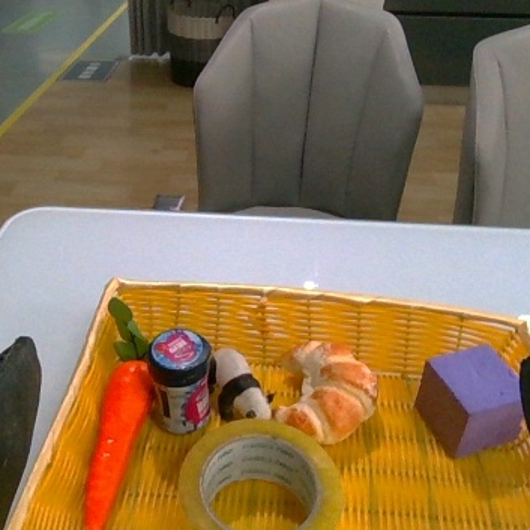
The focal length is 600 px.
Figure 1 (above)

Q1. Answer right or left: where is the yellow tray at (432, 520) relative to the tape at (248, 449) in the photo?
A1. right

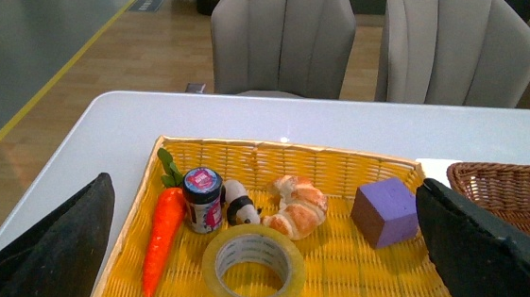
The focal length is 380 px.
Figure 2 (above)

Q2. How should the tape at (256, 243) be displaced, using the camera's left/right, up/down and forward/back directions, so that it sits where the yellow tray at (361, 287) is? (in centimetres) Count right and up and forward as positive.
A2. (+12.2, -5.2, -0.3)

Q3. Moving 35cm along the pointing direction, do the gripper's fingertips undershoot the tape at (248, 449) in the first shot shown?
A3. no

